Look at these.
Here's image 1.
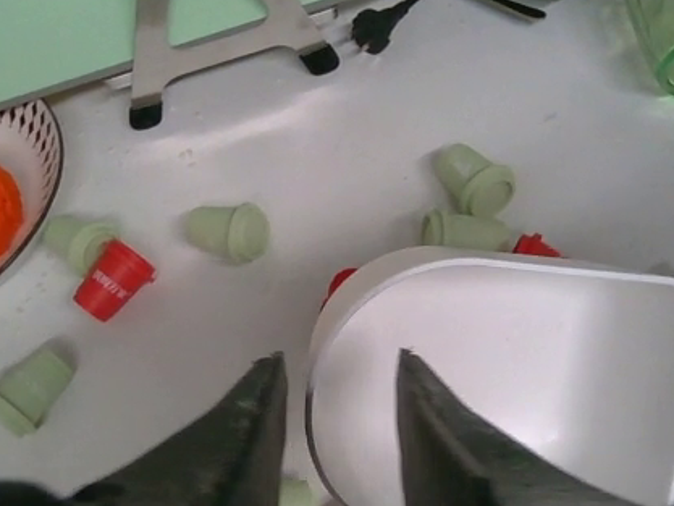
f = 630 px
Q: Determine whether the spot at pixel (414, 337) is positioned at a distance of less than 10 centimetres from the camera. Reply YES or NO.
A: NO
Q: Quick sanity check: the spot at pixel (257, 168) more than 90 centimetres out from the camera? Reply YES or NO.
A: NO
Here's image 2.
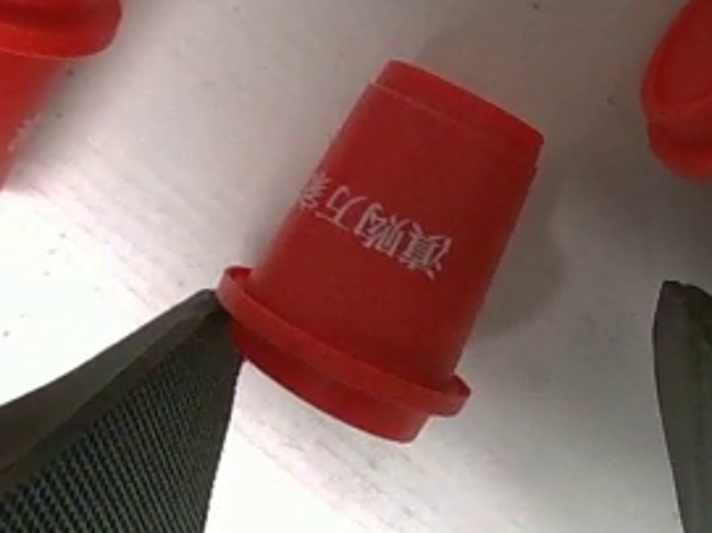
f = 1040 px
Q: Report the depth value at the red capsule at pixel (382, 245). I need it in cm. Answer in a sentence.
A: Measured from the camera, the red capsule at pixel (382, 245) is 12.8 centimetres away.
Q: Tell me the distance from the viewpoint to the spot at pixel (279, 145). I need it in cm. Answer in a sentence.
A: From where the picture was taken, the spot at pixel (279, 145) is about 15.3 centimetres away.
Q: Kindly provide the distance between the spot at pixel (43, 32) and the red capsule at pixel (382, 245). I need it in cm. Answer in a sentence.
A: The estimated distance from the red capsule at pixel (382, 245) to the spot at pixel (43, 32) is 4.7 centimetres.
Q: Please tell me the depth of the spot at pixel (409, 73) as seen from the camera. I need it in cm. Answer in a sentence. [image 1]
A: Seen from the camera, the spot at pixel (409, 73) lies at a depth of 45.7 centimetres.
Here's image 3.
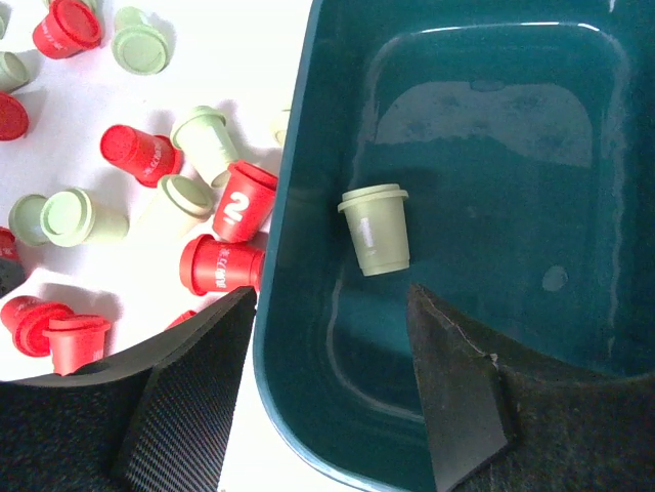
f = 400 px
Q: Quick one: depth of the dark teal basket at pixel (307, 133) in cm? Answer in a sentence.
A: Relative to the camera, the dark teal basket at pixel (307, 133) sits at a depth of 18.7 centimetres.
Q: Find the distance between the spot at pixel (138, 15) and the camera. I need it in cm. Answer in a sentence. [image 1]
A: From where the picture was taken, the spot at pixel (138, 15) is about 38.6 centimetres away.
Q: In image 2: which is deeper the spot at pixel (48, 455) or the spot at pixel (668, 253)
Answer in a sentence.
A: Checking the spot at pixel (48, 455) against the spot at pixel (668, 253), the farther from the camera turns out to be the spot at pixel (668, 253).
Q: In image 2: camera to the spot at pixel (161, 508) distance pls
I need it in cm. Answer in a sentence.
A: Seen from the camera, the spot at pixel (161, 508) lies at a depth of 11.8 centimetres.
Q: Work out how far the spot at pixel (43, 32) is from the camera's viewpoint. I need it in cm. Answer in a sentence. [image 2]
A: The estimated depth of the spot at pixel (43, 32) from the camera is 12.2 centimetres.
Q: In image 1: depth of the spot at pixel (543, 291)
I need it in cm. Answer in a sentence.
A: Looking through the camera, the spot at pixel (543, 291) is about 15.9 centimetres away.
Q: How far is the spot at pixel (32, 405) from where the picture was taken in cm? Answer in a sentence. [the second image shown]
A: The distance from the camera to the spot at pixel (32, 405) is 10.4 centimetres.
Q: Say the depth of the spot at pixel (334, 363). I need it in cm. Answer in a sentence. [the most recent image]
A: The depth of the spot at pixel (334, 363) is 21.8 centimetres.
